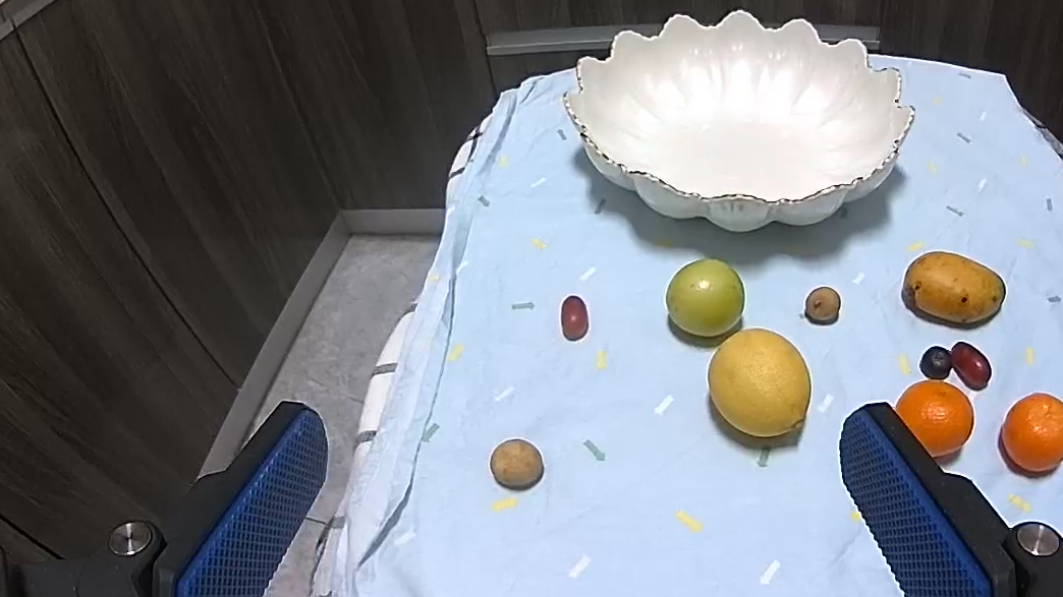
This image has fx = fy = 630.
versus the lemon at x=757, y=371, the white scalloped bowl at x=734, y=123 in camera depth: farther
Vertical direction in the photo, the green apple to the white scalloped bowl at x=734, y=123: up.
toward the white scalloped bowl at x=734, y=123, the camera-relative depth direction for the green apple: farther
